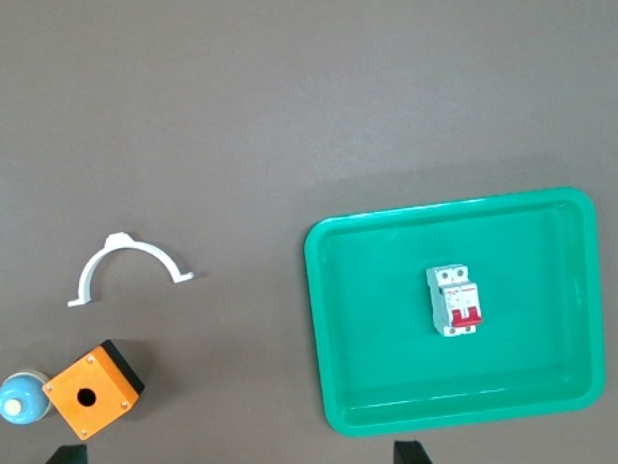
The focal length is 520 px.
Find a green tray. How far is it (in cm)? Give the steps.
Pixel: (393, 376)
Endpoints: (315, 331), (600, 294)
Size in pixels = sqrt((600 - 315)^2 + (331 - 294)^2) = 287 px
True size ≈ 33.2 cm
Distance from the camera = focal length * true size / size in pixels = 520 * 33.2 / 287 = 60.2 cm
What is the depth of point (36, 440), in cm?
65.0
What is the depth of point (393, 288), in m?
0.623
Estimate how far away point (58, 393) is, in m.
0.576
